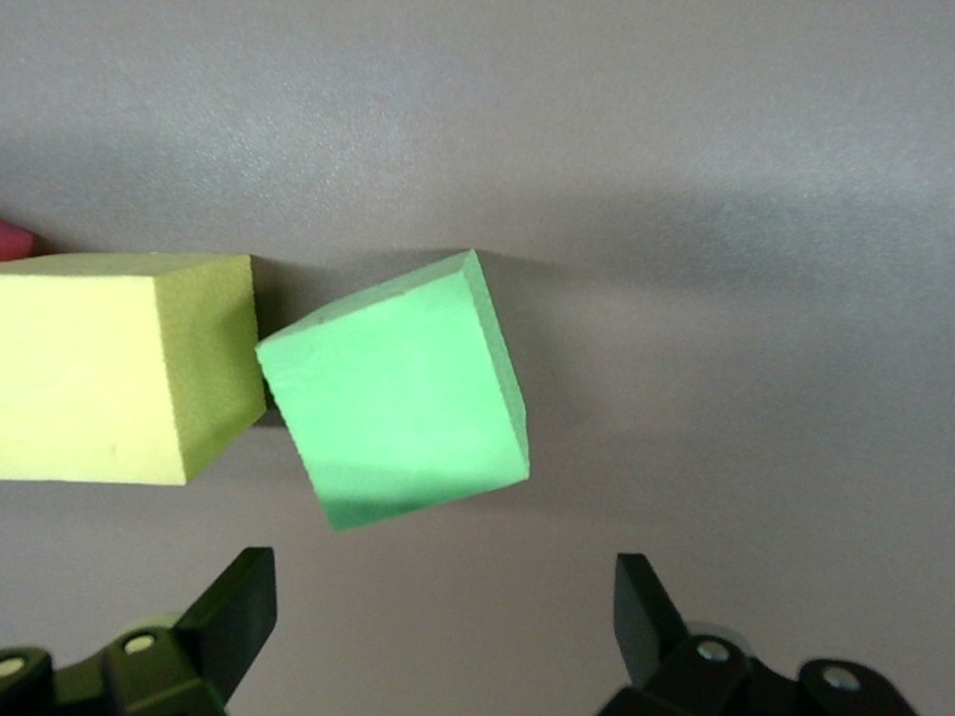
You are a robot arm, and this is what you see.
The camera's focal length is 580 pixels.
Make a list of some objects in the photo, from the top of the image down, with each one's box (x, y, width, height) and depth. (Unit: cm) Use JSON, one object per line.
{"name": "red object", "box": [0, 221, 34, 42], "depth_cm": 19.7}
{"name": "green foam cube", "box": [257, 251, 273, 279], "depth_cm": 15.5}
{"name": "yellow foam block", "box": [0, 254, 266, 231], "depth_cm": 15.5}

